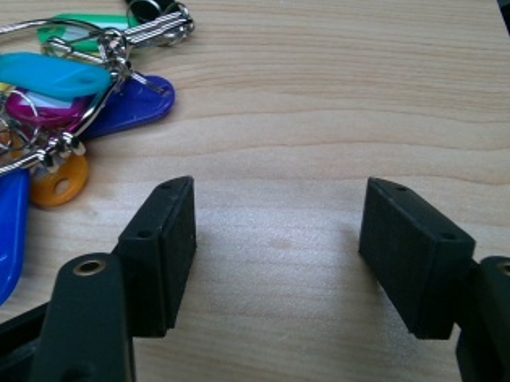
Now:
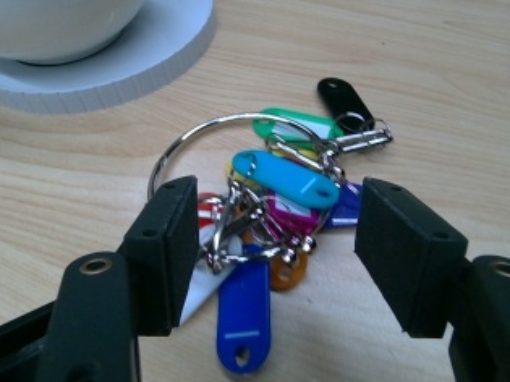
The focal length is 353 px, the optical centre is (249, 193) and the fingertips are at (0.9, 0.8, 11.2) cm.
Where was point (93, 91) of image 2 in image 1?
out of view
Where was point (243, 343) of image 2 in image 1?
out of view
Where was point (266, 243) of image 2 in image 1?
[16, 151]
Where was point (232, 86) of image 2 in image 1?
out of view
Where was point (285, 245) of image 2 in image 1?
[37, 147]
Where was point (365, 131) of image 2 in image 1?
[159, 18]
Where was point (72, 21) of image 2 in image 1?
out of view
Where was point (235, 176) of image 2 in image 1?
out of view
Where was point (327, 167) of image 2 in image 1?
[109, 59]
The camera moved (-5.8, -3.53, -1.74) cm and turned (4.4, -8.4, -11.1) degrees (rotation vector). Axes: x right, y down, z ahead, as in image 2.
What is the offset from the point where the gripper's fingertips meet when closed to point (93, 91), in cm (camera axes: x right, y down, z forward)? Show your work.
Match in image 1: out of view, so can't triangulate
Depth by eye ≈ 19.1 cm
Right of the camera = (x - centre x) * depth / focal length = (93 - 249) * 19.1 / 353 = -8.4 cm
Down from the camera = (y - centre y) * depth / focal length = (91 - 193) * 19.1 / 353 = -5.5 cm
From the fingertips = (right, down, depth) - fingertips = (-8.4, -5.5, 19.1) - (0.9, 0.8, 11.2) = (-9.3, -6.3, 7.9) cm
Between the fingers? no
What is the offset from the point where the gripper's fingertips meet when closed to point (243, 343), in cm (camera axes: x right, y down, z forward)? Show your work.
Match in image 1: out of view, so can't triangulate
Depth by eye ≈ 12.1 cm
Right of the camera = (x - centre x) * depth / focal length = (243 - 249) * 12.1 / 353 = -0.2 cm
Down from the camera = (y - centre y) * depth / focal length = (343 - 193) * 12.1 / 353 = 5.1 cm
From the fingertips = (right, down, depth) - fingertips = (-0.2, 5.1, 12.1) - (0.9, 0.8, 11.2) = (-1.1, 4.3, 0.9) cm
Between the fingers? no
